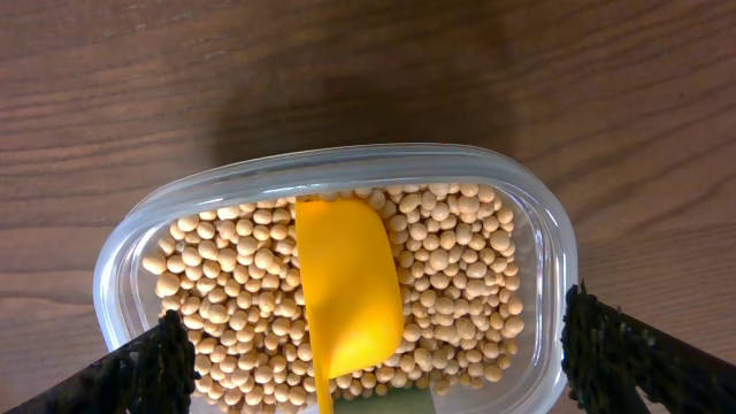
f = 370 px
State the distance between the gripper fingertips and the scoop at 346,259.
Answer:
3.9 cm
